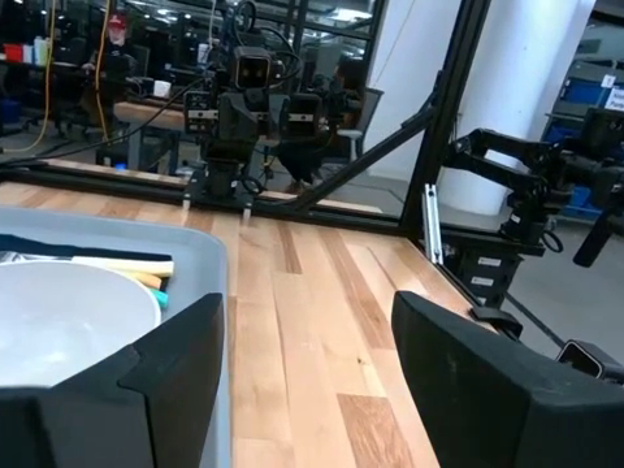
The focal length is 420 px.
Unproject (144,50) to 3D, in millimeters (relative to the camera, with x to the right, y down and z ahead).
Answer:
(-1520, -1675, 3713)

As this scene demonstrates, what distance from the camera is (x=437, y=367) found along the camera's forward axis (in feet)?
0.281

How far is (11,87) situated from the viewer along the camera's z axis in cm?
368.3

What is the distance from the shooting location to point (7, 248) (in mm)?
429

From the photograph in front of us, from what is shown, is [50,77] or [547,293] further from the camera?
[50,77]

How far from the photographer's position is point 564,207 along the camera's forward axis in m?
0.825

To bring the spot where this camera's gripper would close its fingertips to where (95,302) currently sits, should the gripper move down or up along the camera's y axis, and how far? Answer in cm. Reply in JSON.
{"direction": "down", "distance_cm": 3.1}

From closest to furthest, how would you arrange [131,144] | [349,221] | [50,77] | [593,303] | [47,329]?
1. [47,329]
2. [349,221]
3. [131,144]
4. [593,303]
5. [50,77]

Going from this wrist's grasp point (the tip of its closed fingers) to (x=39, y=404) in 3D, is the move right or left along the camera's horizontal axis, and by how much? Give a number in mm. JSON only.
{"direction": "left", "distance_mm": 24}

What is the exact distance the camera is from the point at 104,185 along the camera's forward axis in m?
0.704

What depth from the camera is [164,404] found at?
62mm

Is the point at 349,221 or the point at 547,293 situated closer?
the point at 349,221

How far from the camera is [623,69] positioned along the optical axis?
4.522 metres

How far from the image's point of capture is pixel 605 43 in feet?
15.416

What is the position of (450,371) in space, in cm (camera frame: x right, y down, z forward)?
(2.6, 2.6, 8.1)

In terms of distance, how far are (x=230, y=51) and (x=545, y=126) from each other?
478.8 cm

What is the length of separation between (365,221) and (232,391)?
520 mm

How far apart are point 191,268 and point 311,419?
259 mm

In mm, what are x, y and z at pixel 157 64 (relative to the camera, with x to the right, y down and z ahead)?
(-1448, -1594, 3845)

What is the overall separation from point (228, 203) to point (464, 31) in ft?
1.560

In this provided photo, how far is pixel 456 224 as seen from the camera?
2.903ft

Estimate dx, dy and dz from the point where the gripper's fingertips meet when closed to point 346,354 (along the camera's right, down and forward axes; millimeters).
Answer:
(33, 99, 310)

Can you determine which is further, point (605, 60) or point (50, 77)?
point (605, 60)

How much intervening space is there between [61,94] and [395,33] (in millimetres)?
3278

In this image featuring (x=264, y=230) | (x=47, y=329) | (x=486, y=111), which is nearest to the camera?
(x=47, y=329)

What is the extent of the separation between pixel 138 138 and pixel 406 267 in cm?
164.3

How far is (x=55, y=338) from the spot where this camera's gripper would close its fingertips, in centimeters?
26.8
